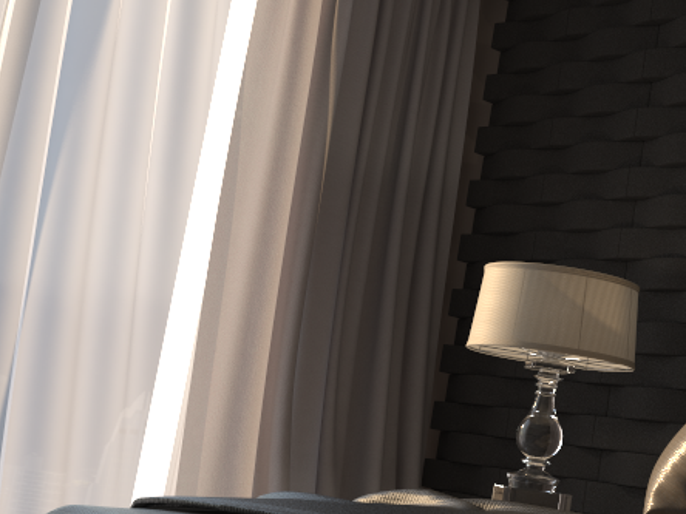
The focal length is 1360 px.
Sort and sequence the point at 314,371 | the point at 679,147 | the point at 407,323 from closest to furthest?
the point at 679,147
the point at 314,371
the point at 407,323

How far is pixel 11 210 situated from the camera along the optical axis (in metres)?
3.87

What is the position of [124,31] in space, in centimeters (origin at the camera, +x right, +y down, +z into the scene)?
(-61, -65, 414)

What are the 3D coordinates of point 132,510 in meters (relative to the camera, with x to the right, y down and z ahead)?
(-0.32, 0.40, 2.27)

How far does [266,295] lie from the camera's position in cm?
438

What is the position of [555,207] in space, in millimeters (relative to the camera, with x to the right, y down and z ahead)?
(708, -166, 4568)

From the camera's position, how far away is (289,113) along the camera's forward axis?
4.47 m

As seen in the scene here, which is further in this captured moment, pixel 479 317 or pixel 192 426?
pixel 192 426

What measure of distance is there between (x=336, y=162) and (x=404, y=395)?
0.85 meters

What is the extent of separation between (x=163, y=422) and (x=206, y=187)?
71 cm

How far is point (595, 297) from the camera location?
3.51 metres

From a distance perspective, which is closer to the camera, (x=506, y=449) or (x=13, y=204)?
(x=13, y=204)

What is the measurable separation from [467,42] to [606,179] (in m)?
0.98

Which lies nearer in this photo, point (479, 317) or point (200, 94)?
point (479, 317)

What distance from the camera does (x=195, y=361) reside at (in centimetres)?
429

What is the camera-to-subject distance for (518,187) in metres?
4.74

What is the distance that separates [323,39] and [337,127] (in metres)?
0.29

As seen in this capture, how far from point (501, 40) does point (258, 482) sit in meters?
1.78

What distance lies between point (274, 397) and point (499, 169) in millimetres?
1133

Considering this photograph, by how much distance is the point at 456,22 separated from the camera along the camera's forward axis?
16.5 feet

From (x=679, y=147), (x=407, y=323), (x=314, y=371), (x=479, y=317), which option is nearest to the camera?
(x=479, y=317)

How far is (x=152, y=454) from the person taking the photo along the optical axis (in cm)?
423

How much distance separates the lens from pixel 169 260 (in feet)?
13.9
